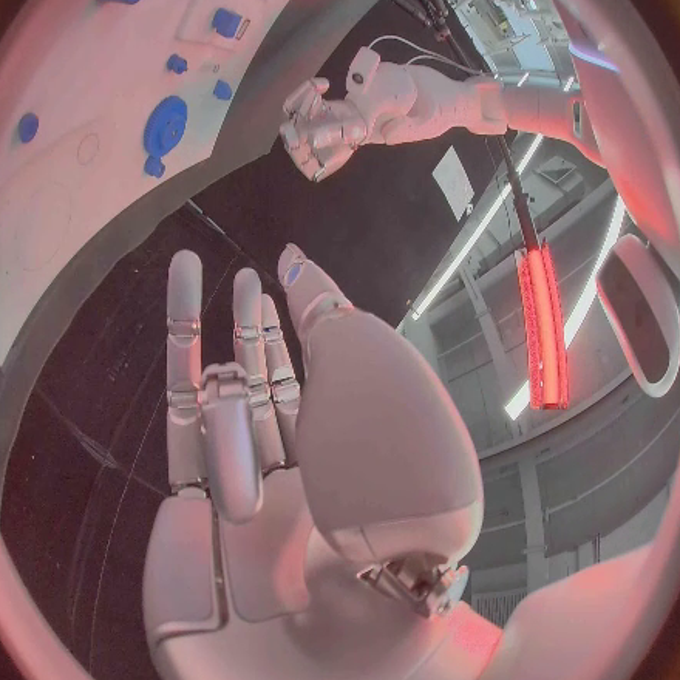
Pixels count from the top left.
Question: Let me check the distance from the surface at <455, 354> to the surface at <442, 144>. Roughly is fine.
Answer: About 249 centimeters apart.

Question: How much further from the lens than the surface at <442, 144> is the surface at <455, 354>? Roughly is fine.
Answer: Roughly 196 centimeters farther from the camera.

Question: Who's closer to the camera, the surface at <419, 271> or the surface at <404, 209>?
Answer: The surface at <404, 209> is in front.

